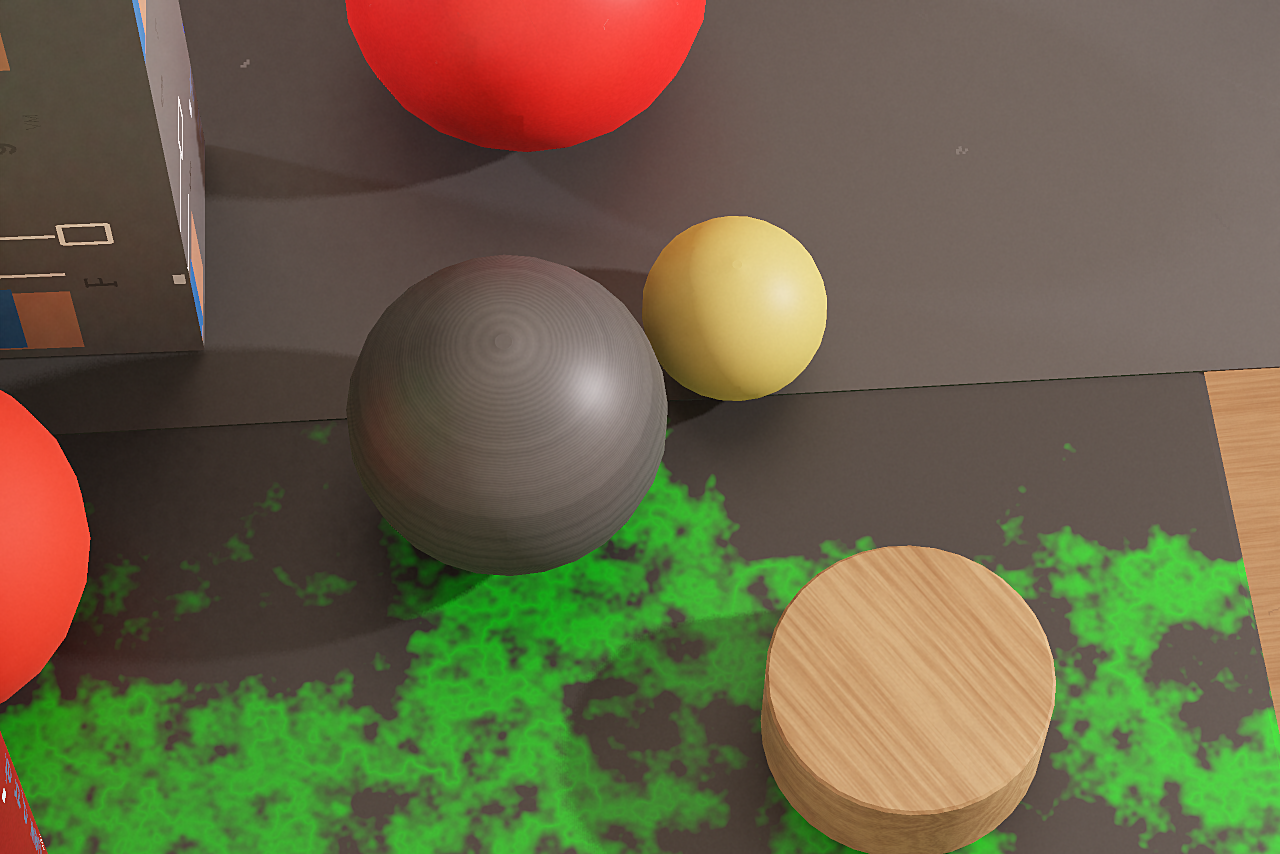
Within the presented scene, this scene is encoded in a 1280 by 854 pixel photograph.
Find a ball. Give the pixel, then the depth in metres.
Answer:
(507, 415), 0.763 metres

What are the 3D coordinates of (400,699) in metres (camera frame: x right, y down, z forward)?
(-0.050, 0.057, 0.805)

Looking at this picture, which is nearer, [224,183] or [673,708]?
[673,708]

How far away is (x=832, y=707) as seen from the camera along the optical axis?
77.6 centimetres

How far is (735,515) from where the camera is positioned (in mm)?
825

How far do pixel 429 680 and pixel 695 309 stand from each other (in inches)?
3.79

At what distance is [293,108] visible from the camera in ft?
2.846

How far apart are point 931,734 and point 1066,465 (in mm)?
85

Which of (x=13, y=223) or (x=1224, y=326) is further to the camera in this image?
(x=1224, y=326)

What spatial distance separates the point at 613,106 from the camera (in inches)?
32.48

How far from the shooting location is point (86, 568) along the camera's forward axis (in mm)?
784

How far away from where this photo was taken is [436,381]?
0.767 metres

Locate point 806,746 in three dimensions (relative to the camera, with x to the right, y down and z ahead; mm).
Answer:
(34, 64, 772)

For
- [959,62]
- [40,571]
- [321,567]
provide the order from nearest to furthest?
[40,571] < [321,567] < [959,62]

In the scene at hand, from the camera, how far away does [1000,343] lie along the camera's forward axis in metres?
0.843

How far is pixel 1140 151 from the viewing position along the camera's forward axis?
2.836ft

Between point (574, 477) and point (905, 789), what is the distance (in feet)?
0.299

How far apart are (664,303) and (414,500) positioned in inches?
2.93
